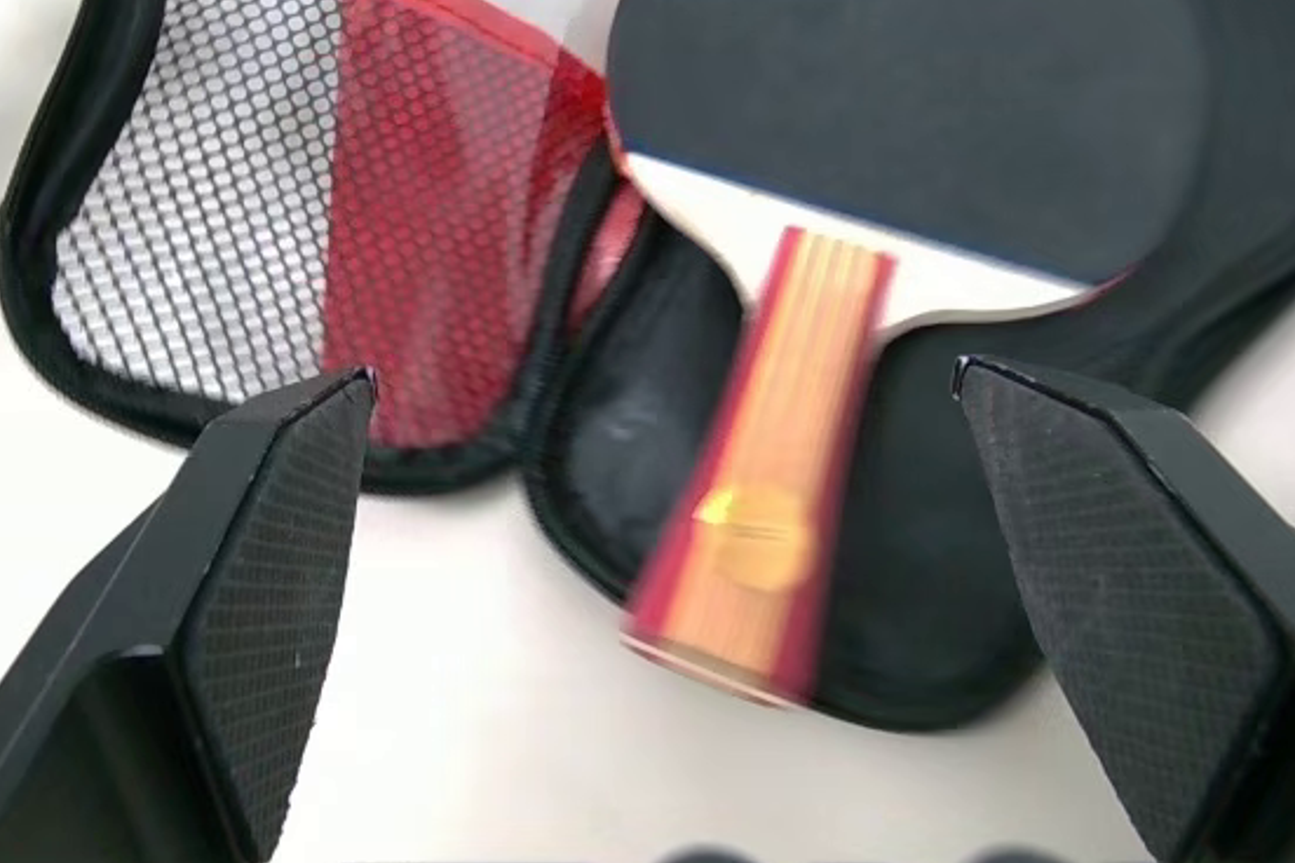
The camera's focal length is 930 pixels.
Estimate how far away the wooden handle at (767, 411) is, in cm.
18.0
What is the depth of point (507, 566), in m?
0.189
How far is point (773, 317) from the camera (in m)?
0.184
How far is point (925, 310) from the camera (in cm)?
19.1
